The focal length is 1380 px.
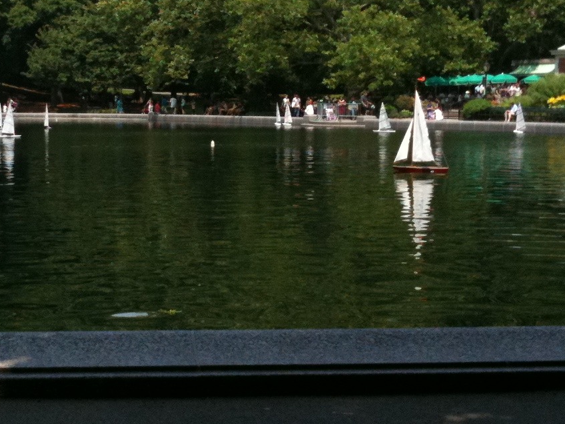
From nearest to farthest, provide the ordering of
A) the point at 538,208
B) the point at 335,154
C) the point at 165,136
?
the point at 538,208 → the point at 335,154 → the point at 165,136

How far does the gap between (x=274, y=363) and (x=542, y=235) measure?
1198 cm

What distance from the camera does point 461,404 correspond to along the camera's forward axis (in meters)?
8.17

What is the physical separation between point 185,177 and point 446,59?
4467 centimetres

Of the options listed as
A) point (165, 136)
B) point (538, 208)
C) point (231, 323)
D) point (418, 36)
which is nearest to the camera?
point (231, 323)

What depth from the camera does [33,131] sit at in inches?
2437

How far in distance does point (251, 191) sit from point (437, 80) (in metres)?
55.1

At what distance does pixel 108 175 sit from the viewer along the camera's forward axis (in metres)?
31.2

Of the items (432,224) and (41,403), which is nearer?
(41,403)

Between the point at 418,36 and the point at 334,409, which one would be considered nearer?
the point at 334,409

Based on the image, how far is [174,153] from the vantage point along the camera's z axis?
41.4 metres

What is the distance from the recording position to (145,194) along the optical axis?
26139mm

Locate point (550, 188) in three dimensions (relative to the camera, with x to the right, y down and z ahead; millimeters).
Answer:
(5292, -493, 28130)

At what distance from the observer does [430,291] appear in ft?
47.2

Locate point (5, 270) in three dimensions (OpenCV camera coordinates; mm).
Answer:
(-3171, 677, 15715)

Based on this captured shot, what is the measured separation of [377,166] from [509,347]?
26.3 metres

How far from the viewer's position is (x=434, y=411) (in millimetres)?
7984

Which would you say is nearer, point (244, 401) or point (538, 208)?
point (244, 401)

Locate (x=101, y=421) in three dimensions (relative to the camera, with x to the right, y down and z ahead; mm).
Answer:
(-993, 1147, 7609)

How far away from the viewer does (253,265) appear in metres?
16.3

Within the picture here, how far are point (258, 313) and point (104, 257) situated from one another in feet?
14.4

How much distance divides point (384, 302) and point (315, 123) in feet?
189

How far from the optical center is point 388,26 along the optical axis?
68.8 metres
